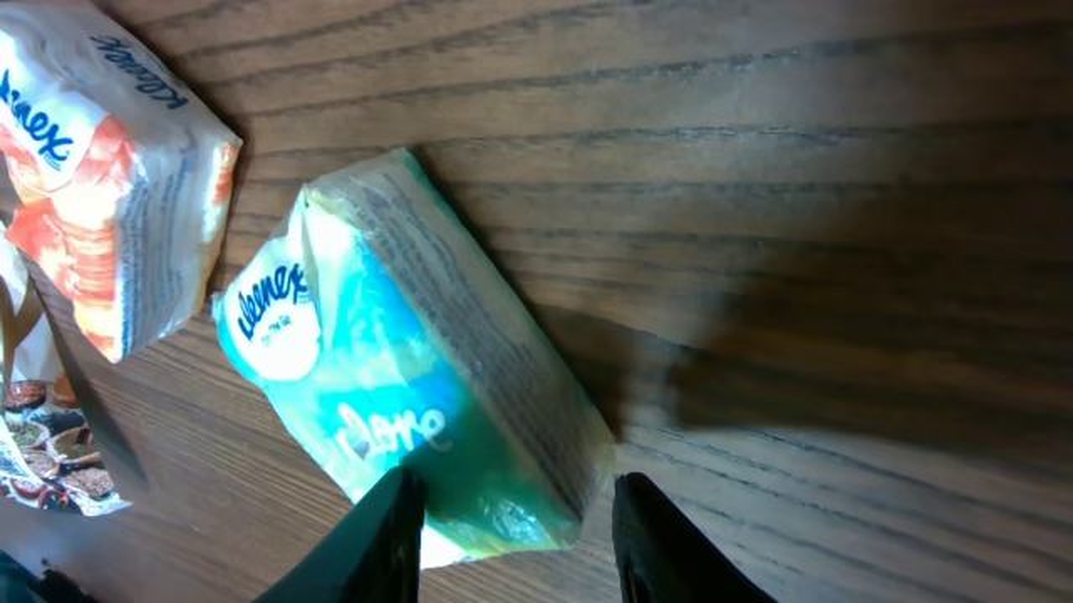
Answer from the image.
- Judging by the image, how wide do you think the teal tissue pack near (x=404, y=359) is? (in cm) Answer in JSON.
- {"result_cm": 4.8}
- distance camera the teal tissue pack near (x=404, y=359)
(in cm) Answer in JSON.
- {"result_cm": 8.3}
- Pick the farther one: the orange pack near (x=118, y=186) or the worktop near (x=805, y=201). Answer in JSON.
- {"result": "orange pack"}
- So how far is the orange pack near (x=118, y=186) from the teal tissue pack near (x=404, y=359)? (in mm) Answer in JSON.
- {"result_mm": 76}
